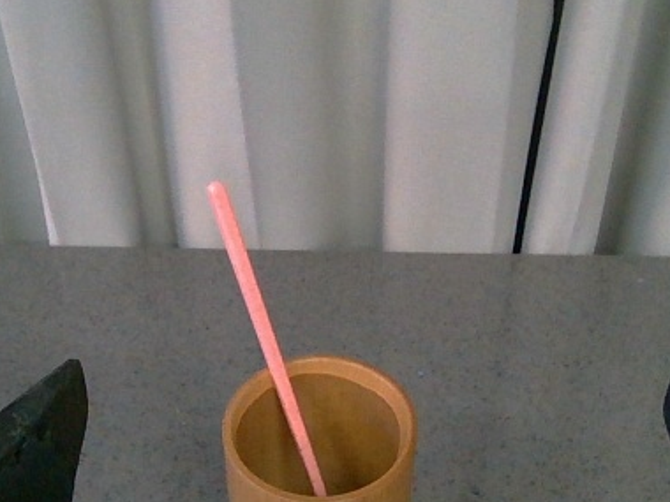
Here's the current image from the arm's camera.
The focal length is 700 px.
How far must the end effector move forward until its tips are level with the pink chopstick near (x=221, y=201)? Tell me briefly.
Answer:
18.7 cm or so.
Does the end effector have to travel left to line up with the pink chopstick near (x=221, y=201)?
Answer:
yes
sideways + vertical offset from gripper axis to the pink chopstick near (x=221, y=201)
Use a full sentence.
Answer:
The gripper should go 4.5 cm to the left and 7.1 cm down.
